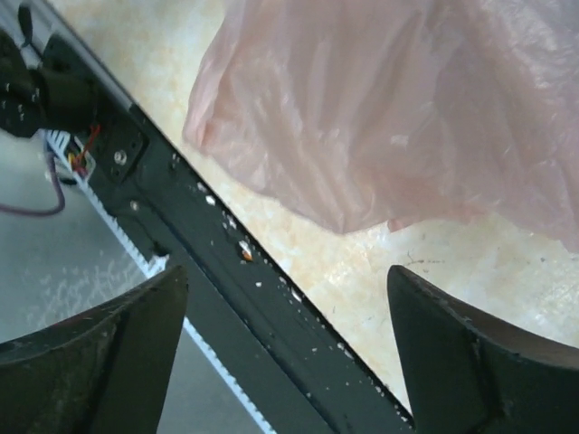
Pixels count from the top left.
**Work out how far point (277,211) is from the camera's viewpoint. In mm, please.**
Estimated at 356mm.

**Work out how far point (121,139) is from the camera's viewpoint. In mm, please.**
Estimated at 431mm.

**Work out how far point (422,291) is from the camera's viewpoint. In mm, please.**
Estimated at 114mm.

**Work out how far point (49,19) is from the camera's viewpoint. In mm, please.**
Estimated at 481mm.

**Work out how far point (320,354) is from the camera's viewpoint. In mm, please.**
Estimated at 344mm.

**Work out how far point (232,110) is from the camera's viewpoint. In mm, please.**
Estimated at 204mm.

